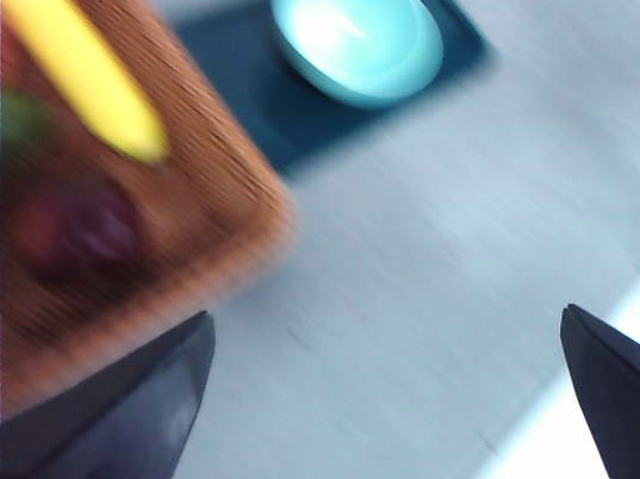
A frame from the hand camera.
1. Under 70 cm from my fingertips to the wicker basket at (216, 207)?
Yes
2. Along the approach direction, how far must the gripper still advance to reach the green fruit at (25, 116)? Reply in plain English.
To be level with the green fruit at (25, 116), the gripper must still advance 21.2 cm.
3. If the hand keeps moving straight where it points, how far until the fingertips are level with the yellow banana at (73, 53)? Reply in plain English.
The approach-axis offset between the TCP and the yellow banana at (73, 53) is 24.8 cm.
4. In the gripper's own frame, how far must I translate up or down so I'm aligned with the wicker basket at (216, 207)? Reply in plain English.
The gripper's vertical error to the wicker basket at (216, 207), expressed in its own frame, is 6.7 cm down.
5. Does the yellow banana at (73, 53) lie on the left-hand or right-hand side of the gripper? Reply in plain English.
Relative to my fingers, the yellow banana at (73, 53) is on my left.
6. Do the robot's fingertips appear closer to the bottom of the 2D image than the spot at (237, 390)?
No.
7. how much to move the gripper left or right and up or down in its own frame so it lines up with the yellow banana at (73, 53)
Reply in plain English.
To center the yellow banana at (73, 53) on the tool axis, the gripper moves 20.1 cm to the left and 3.4 cm up.
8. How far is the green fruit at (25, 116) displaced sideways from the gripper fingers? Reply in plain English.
The lateral move that lines the hand up with the green fruit at (25, 116) is 21.6 cm to the left.
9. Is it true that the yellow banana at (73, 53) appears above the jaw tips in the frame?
Yes.
